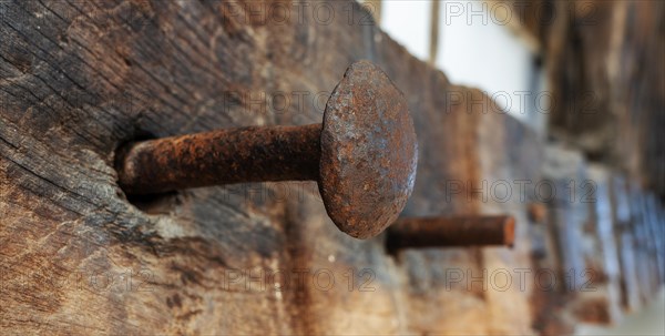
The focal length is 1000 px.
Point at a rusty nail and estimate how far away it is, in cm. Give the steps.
Pixel: (306, 152)
Edge pixels: (118, 168), (417, 148)
Apparent span = √((417 - 118)² + (168 - 148)²) = 300 px
Actual span ≈ 5.8 cm
Distance from the camera = focal length · actual span / apparent span = 1000 · 5.8 / 300 = 19.3 cm
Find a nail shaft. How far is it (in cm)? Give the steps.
Pixel: (222, 158)
Edge pixels: (120, 169), (319, 149)
Apparent span = √((319 - 120)² + (169 - 149)²) = 200 px
Actual span ≈ 4.0 cm
Distance from the camera = focal length · actual span / apparent span = 1000 · 4.0 / 200 = 20.0 cm
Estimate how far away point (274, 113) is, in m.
0.250
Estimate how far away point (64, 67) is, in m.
0.198
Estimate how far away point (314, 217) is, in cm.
25.2
